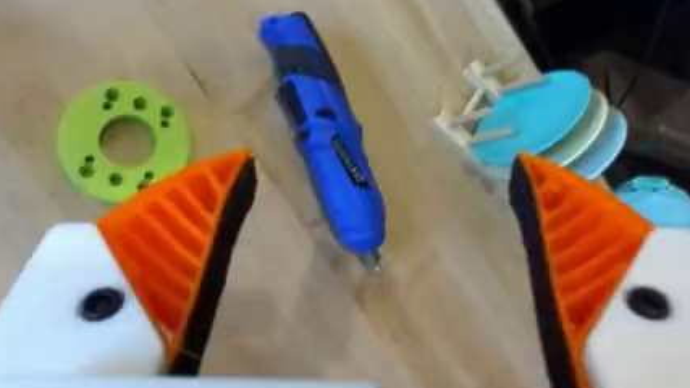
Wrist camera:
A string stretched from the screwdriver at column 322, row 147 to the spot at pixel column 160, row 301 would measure 13 inches.
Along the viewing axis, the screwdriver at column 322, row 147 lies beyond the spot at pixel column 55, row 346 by 14 inches.
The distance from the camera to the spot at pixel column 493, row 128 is 22 inches.
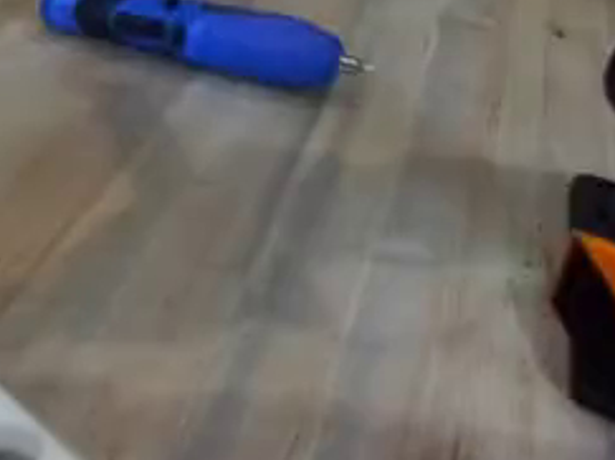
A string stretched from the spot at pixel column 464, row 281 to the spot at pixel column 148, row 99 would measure 9 inches.
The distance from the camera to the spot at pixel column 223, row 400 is 15 inches.
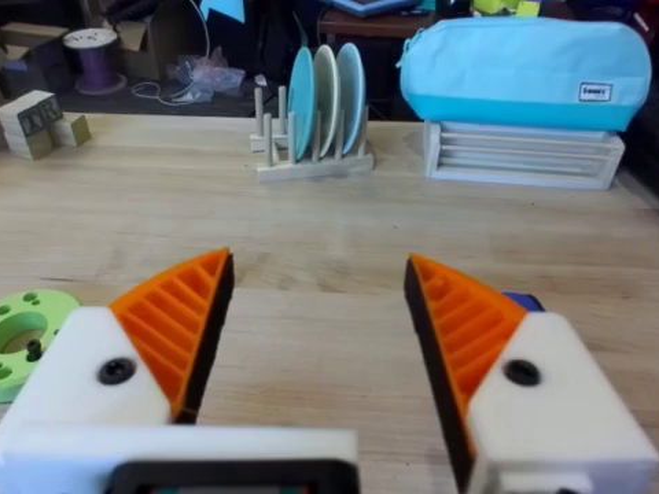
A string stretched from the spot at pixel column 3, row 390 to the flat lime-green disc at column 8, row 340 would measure 2 inches.
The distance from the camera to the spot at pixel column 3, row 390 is 12 inches.
